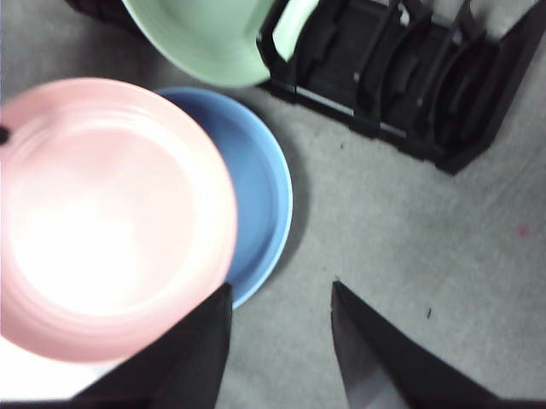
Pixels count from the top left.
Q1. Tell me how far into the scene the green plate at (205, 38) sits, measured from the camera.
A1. The camera is 300 millimetres from the green plate at (205, 38).

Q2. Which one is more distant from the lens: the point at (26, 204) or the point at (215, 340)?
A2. Looks like the point at (26, 204).

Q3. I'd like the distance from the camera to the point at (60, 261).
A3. It's roughly 283 millimetres from the lens.

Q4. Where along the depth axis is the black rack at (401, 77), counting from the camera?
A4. Its depth is about 327 millimetres.

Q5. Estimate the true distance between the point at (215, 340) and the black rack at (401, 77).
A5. About 294 millimetres apart.

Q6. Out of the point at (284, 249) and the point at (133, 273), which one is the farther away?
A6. The more distant is the point at (284, 249).

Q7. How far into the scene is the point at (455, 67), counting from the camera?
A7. Its depth is about 312 millimetres.

